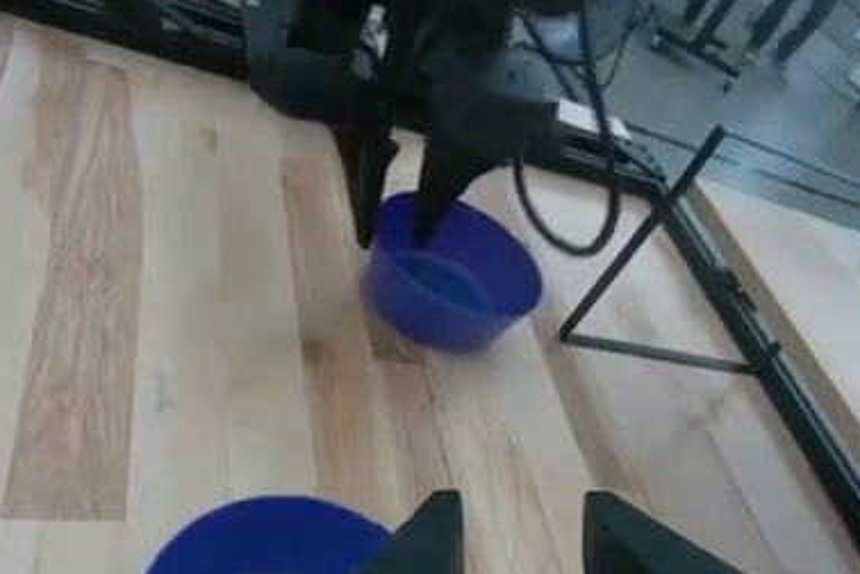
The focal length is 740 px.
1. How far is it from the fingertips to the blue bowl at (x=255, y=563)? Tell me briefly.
Around 22.1cm to the blue bowl at (x=255, y=563).
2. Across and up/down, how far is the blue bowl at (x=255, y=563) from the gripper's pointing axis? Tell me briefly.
It's 9.2cm left and 11.8cm down in the gripper's frame.
